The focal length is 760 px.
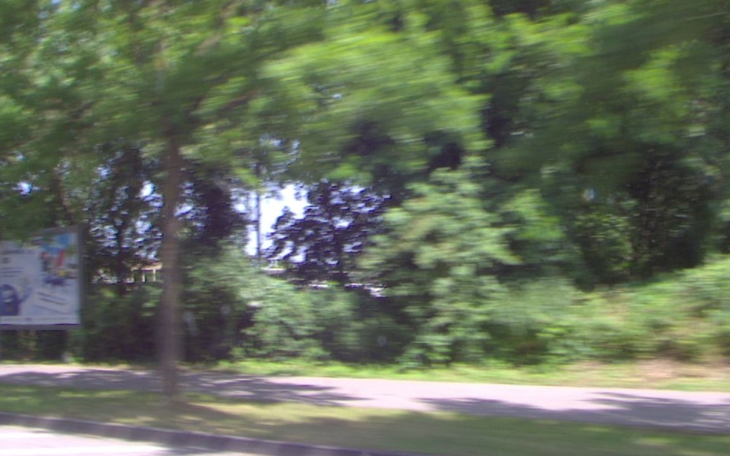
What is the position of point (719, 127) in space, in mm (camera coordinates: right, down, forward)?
(7722, -2079, 17787)

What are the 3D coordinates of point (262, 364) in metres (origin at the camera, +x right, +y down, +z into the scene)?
(-2.29, 2.91, 16.58)

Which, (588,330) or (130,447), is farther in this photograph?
(588,330)

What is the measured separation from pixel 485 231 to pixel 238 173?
5.54 m

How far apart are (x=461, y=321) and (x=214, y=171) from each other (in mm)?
6715

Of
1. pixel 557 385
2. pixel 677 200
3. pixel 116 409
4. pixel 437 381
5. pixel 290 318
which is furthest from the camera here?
pixel 677 200

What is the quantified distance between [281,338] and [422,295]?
130 inches

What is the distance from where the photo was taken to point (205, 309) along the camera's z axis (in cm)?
1749

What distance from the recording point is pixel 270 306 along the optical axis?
17.2m

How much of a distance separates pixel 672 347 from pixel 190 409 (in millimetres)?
8587

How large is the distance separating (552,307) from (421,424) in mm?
5771

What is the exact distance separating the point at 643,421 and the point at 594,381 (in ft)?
11.3

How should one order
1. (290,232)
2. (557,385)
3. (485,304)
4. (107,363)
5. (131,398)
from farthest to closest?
(290,232) > (107,363) > (485,304) > (557,385) > (131,398)

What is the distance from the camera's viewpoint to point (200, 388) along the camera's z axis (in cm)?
1322

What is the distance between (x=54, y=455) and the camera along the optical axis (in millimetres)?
7822

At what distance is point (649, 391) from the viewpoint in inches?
476

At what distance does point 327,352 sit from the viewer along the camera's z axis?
16124mm

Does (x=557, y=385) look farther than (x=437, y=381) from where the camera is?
No

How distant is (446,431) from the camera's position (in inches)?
353

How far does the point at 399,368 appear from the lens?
14301mm

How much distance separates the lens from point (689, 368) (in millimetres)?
12909

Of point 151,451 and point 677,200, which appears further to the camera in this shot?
point 677,200

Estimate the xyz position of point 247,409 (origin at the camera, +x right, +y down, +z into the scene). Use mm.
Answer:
(-1713, 2519, 10795)
